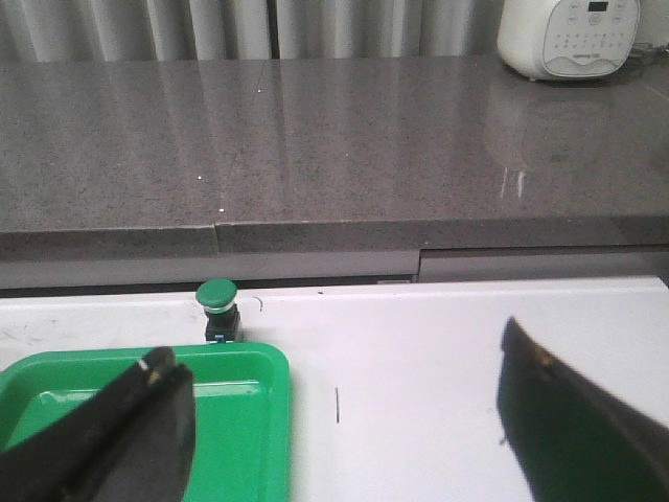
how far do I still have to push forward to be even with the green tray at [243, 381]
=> 12.3 in.
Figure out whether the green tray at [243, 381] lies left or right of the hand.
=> Left.
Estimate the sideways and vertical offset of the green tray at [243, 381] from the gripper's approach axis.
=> 3.5 in left, 8.9 in down.
